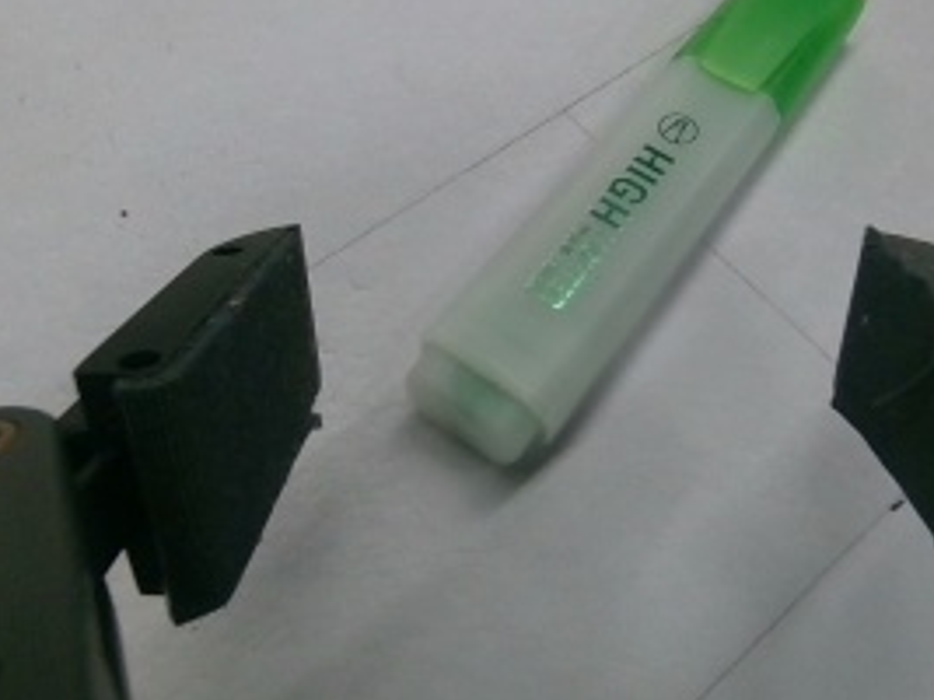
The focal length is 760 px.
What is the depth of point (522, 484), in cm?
11.8
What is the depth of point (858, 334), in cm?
10.0
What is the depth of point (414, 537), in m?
0.11
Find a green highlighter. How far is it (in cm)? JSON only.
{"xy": [638, 197], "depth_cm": 12.4}
